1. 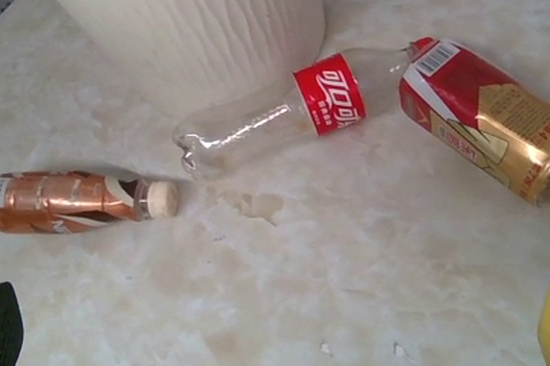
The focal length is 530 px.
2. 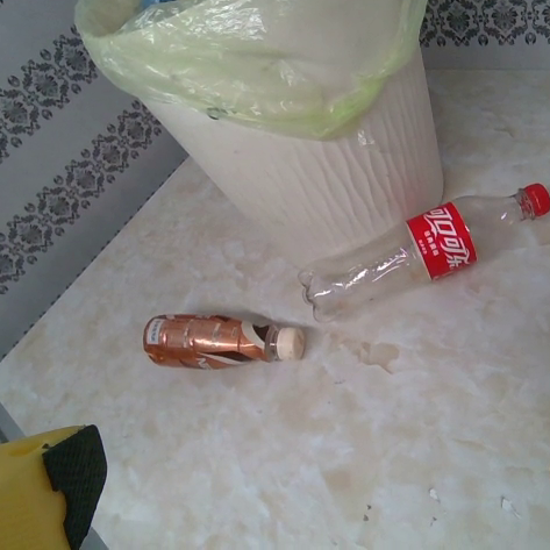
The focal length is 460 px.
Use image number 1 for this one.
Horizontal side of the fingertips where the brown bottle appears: left
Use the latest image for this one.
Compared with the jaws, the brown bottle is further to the left in the image.
